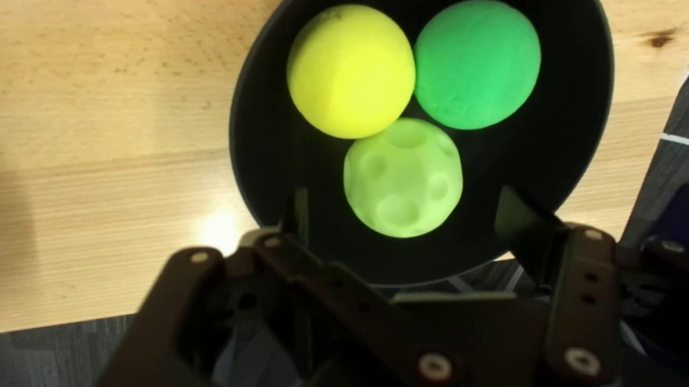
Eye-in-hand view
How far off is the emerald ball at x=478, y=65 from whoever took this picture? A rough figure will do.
Around 17 centimetres.
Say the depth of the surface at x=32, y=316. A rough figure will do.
Around 28 centimetres.
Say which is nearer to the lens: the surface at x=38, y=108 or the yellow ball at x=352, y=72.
The yellow ball at x=352, y=72.
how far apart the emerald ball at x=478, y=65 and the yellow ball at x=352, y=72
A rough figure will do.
Around 6 centimetres.
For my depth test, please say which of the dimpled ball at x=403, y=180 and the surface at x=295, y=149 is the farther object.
The surface at x=295, y=149.
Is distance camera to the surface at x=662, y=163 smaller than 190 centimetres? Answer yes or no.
Yes.
